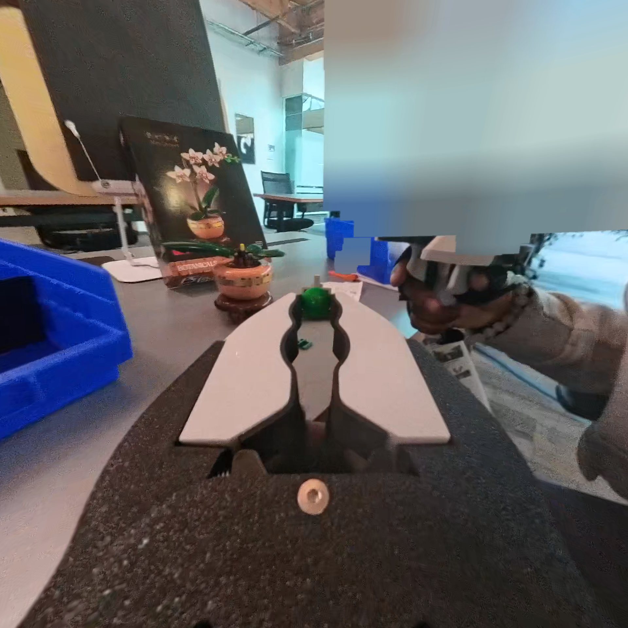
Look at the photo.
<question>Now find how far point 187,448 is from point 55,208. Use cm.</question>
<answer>about 204.3 centimetres</answer>
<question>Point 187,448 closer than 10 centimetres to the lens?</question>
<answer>yes</answer>
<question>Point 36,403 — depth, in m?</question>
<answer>about 0.184 metres</answer>
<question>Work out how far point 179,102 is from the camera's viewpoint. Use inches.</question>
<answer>about 19.9 inches</answer>
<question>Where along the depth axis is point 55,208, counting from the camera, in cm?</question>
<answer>about 143.8 centimetres</answer>
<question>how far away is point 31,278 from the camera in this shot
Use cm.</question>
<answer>about 27.1 centimetres</answer>
